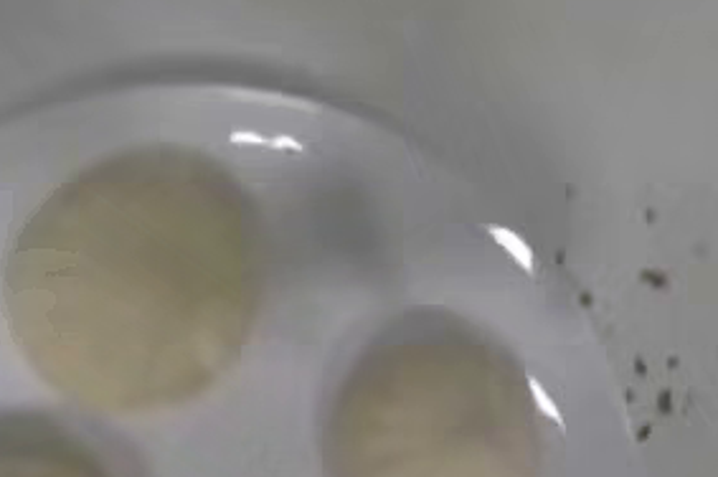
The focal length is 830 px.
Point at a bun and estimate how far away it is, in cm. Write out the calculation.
Position in the image: (432, 442)
Opposite edges: (328, 450), (539, 450)
Size in pixels = 539 - 328 = 211 px
True size ≈ 8.4 cm
Depth = focal length · true size / size in pixels = 830 · 8.4 / 211 = 33.0 cm
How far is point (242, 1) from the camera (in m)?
0.307
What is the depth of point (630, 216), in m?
0.354
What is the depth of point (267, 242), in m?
0.300
